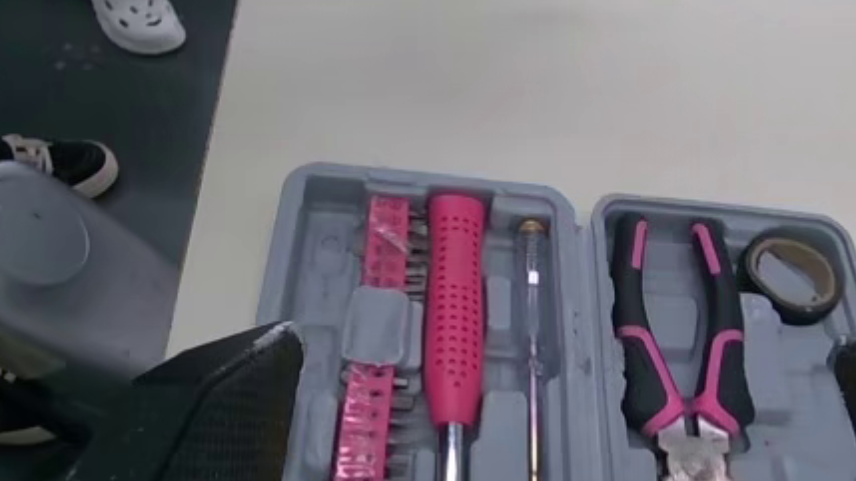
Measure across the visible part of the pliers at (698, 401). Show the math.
Actual size ≈ 4.8 cm
Edges: (623, 409), (750, 397)
Apparent size = √((750 − 623)² + (409 − 397)²) = 128 px
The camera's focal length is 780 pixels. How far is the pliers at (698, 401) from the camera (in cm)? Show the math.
Distance from the camera = focal length × actual size / apparent size = 780 × 4.8 / 128 = 29.2 cm
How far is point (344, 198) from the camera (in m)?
0.327
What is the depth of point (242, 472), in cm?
8.0
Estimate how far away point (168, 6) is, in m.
1.318
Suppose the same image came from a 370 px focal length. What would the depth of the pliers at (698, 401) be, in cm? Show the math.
Distance from the camera = focal length × actual size / apparent size = 370 × 4.8 / 128 = 13.9 cm
